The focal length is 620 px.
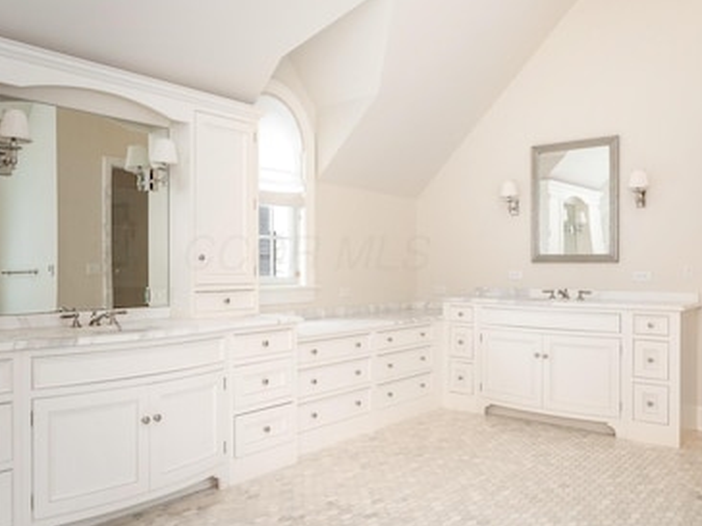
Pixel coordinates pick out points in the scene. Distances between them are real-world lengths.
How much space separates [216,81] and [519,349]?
2902 mm

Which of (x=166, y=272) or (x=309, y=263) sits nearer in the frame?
(x=166, y=272)

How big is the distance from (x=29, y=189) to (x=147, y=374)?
1.07m

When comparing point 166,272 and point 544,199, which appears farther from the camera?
point 544,199

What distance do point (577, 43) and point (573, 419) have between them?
2928mm

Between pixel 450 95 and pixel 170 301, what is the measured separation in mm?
2789

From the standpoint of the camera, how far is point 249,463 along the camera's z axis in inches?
134

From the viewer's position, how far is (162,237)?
3.52 m

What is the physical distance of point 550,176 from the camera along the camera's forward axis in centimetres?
520

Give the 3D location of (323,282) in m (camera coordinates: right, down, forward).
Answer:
(-0.23, 0.15, 4.92)

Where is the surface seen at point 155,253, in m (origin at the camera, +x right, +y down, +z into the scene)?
(-1.13, -0.06, 3.49)

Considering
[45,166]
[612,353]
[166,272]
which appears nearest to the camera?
[45,166]

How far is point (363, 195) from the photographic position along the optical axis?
5308mm

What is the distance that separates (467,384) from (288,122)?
2.50m

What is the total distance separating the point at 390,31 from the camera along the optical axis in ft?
13.2

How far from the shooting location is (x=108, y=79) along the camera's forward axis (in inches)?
121

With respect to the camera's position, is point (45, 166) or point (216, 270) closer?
point (45, 166)

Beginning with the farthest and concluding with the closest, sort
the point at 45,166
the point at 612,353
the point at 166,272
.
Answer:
the point at 612,353 → the point at 166,272 → the point at 45,166

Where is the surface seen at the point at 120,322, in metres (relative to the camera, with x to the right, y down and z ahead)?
(-1.25, 0.32, 3.26)

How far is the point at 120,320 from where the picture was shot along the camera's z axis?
3.30 meters

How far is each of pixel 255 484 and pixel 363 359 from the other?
1.30 meters

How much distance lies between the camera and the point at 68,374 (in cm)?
259

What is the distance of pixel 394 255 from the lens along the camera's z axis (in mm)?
5640
